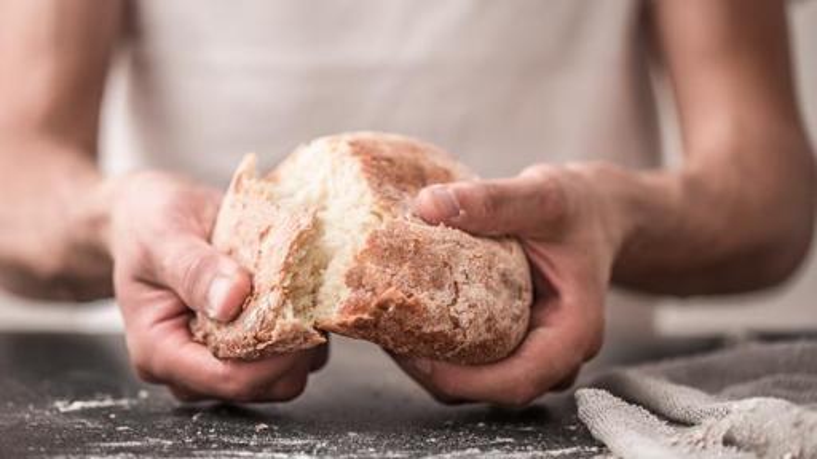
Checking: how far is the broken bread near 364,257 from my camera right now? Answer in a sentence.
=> From the viewpoint of this photo, the broken bread near 364,257 is 860mm away.
